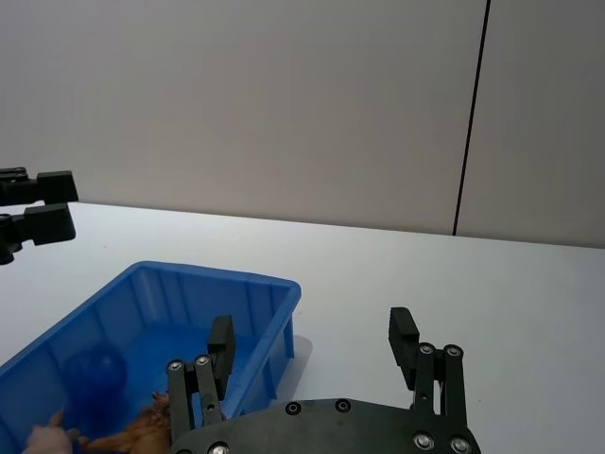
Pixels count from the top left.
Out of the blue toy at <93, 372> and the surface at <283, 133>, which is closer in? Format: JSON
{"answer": "blue toy at <93, 372>"}
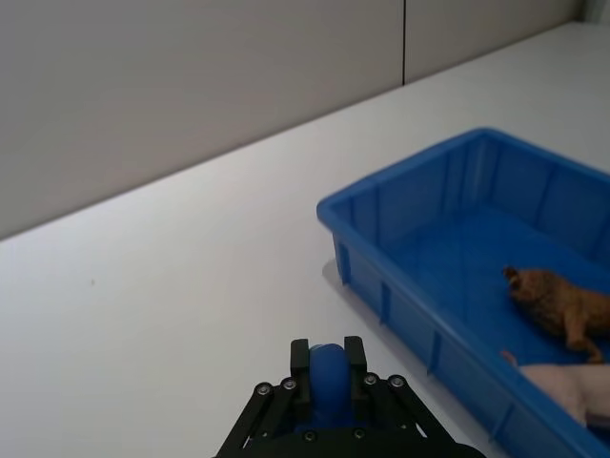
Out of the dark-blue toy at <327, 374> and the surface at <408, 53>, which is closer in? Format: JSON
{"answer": "dark-blue toy at <327, 374>"}
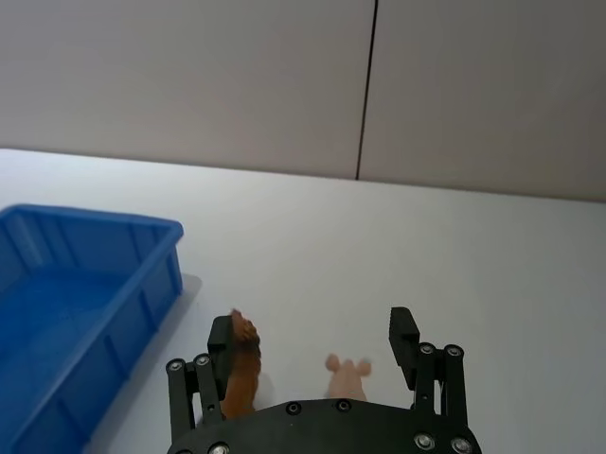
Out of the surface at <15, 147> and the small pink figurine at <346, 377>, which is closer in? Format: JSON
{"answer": "small pink figurine at <346, 377>"}
